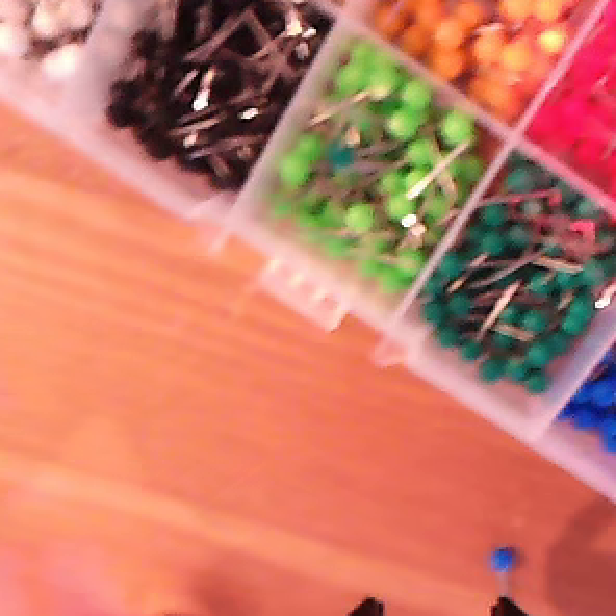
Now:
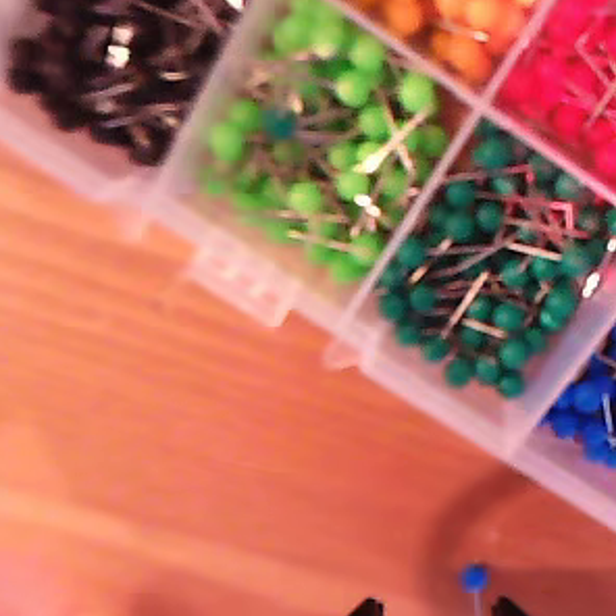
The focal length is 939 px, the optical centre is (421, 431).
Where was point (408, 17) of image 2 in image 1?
[452, 64]
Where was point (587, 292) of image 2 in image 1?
[605, 301]
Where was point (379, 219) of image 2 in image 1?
[423, 236]
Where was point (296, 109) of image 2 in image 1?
[354, 142]
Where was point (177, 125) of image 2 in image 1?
[253, 156]
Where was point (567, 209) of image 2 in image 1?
[587, 227]
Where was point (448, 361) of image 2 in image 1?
[482, 360]
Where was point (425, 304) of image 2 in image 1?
[462, 310]
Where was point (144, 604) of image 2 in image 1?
[205, 582]
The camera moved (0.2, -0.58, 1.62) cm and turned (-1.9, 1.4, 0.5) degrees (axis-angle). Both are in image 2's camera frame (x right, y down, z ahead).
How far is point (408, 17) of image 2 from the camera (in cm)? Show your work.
Same point in image 1: (452, 64)
Lens distortion: small
With the camera's turn undone = (452, 64) rotated by (1.9, -1.4, -0.5) degrees = (426, 28)
Parallax in x = 426 − 408 = 18 px
Pixels from centre = 426 − 421 = 5 px
Depth = (focal length × move right − pixels from centre × move ahead) ÷ parallax = (939 × 0.2 − 5 × 1.62) ÷ 18 = (187.8 − 8.1) ÷ 18 = 179.7 ÷ 18 = 10.0 cm
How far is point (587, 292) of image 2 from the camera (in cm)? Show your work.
Same point in image 1: (605, 301)
Lens distortion: small
With the camera's turn undone = (605, 301) rotated by (1.9, -1.4, -0.5) degrees = (581, 268)
Parallax in y = 268 − 292 = -24 px
Pixels from centre = 268 − 431 = -163 px
Depth = (focal length × move down − pixels from centre × move ahead) ÷ parallax = (939 × (-0.58) − (-163) × 1.62) ÷ (-24) = (-544.62 − (-264.06)) ÷ (-24) = -280.56 ÷ (-24) = 11.7 cm
